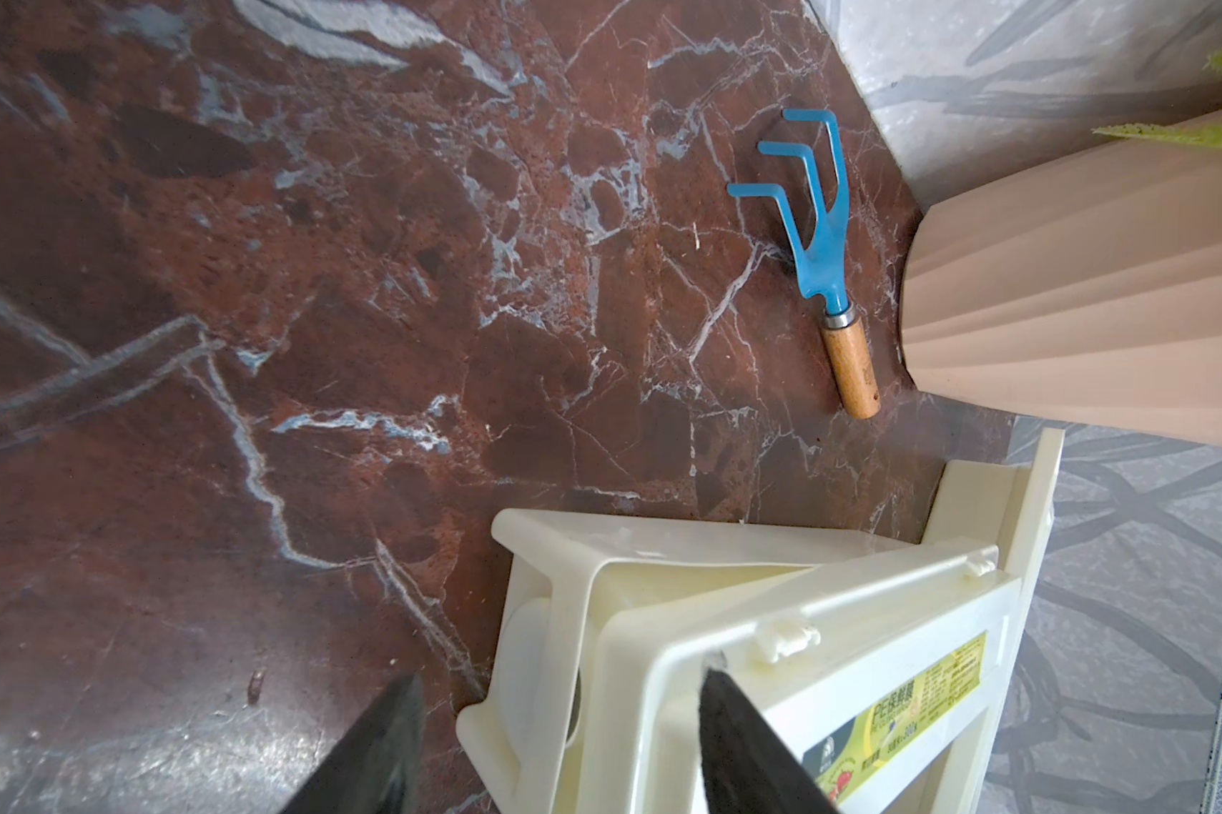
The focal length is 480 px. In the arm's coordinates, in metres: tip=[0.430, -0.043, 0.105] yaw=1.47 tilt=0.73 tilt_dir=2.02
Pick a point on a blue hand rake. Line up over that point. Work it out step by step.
Blue hand rake: pixel (826, 244)
Going straight down, the gripper lands at: (399, 558)
Error right in the picture ≈ 0.239 m
Error up in the picture ≈ 0.127 m
Picture right, in the arm's axes = (cos(yaw), sin(yaw)) = (cos(1.47), sin(1.47)) = (0.101, 0.995)
Picture up, in the arm's axes = (-sin(yaw), cos(yaw)) = (-0.995, 0.101)
Move = error right × picture right + error up × picture up = 0.239 × (0.101, 0.995) + 0.127 × (-0.995, 0.101) = (-0.102, 0.251) m
Goal = tip + move = (0.430, -0.043) + (-0.102, 0.251) = (0.328, 0.208) m
Length of the move = √((-0.102)² + 0.251²) = 0.271 m
Already lined up (within 0.02 m)? 0.271 ≥ 0.02, so no
